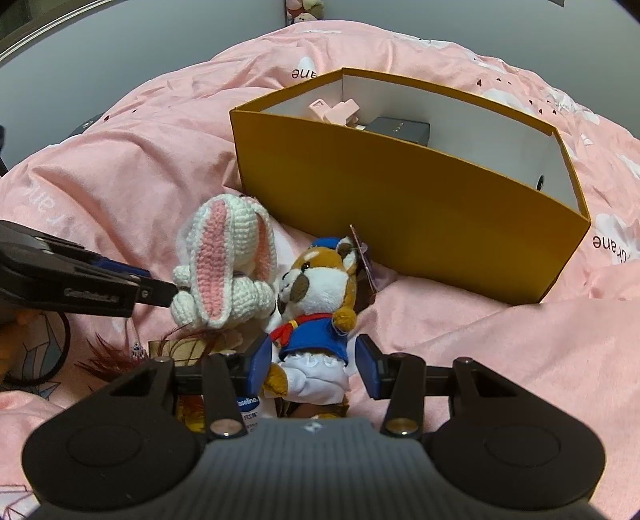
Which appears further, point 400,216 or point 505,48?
point 505,48

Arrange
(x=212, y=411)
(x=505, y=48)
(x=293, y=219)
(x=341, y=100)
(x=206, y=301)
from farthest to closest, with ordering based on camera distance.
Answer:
(x=505, y=48), (x=341, y=100), (x=293, y=219), (x=206, y=301), (x=212, y=411)

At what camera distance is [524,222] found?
6.09 inches

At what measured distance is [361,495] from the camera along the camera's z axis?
1.52 inches

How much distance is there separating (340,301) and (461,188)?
0.351 feet

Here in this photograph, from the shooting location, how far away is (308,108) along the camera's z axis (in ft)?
1.027

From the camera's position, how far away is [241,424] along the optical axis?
0.190 feet

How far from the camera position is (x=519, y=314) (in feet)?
0.572

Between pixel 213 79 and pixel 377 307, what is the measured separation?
1.659 ft

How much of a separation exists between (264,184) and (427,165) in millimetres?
155

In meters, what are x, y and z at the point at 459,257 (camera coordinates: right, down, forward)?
(0.106, -0.009, 0.202)

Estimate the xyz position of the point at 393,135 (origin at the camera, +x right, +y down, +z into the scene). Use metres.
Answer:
(0.092, -0.157, 0.318)

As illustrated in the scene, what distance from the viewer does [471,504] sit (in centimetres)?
3.3

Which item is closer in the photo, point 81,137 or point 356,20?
point 81,137

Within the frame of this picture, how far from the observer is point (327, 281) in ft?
0.638

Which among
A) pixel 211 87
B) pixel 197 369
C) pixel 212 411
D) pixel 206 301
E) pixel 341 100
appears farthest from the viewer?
pixel 211 87

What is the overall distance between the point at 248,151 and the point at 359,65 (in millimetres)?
337

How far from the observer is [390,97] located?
1.116ft

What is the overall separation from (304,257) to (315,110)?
7.87 inches

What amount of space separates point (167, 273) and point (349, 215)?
6.76 inches

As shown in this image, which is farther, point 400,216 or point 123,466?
point 400,216

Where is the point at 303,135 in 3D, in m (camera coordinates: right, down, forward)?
(-0.009, -0.101, 0.212)

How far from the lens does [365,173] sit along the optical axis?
0.204m
